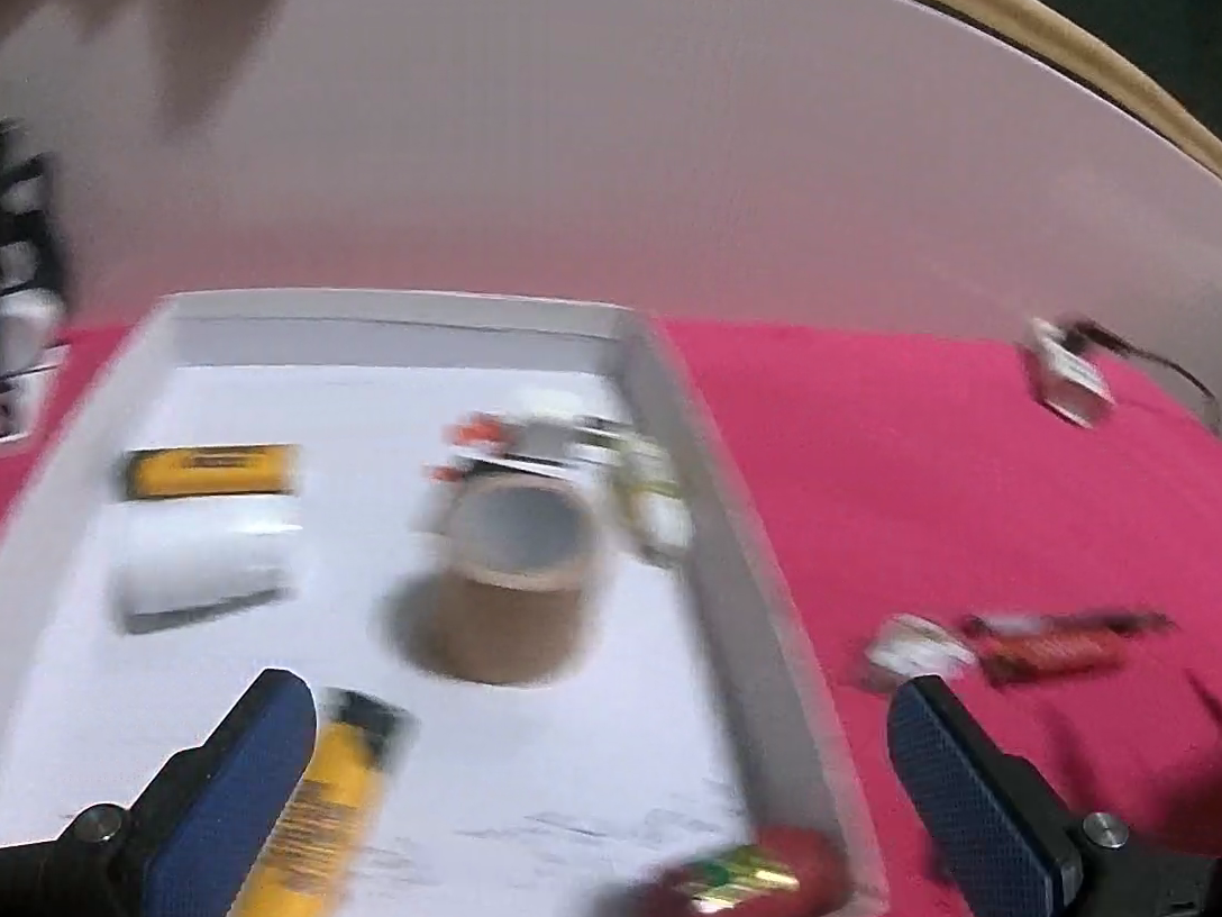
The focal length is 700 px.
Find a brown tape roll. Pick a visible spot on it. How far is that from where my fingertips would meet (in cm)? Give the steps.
Where the fingertips would meet: at (598, 675), depth ≈ 13.1 cm
Brown tape roll: at (518, 572), depth ≈ 18.7 cm
Ahead = object depth - fingertip depth = 18.7 - 13.1 = 5.6 cm
Right of the fingertips ≈ -2.2 cm
Down from the fingertips ≈ -1.4 cm
Distance = sqrt(ahead^2 + right^2 + down^2) = sqrt(5.6^2 + (-2.2)^2 + (-1.4)^2) = 6.2 cm
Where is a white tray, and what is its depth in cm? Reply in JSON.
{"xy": [530, 806], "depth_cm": 18.0}
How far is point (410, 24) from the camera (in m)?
0.286
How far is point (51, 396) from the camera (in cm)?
27.8
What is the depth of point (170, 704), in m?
0.178
